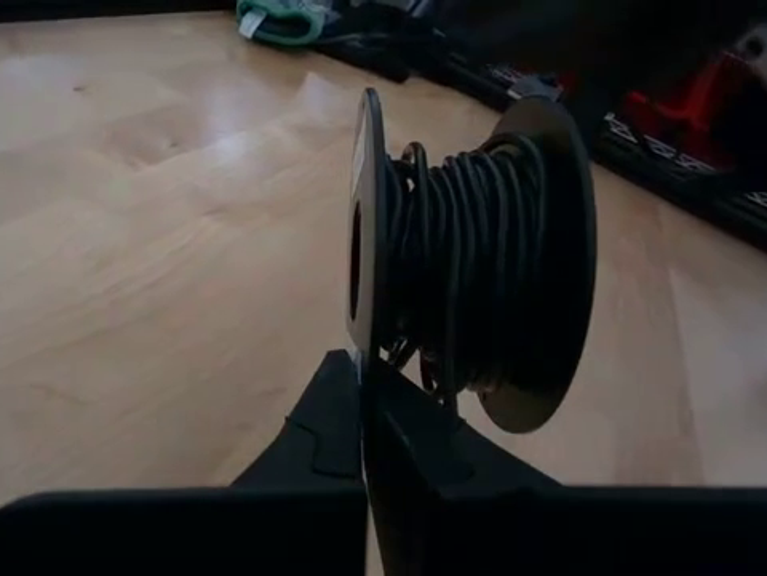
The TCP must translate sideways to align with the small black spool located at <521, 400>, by 30 millimeters right.
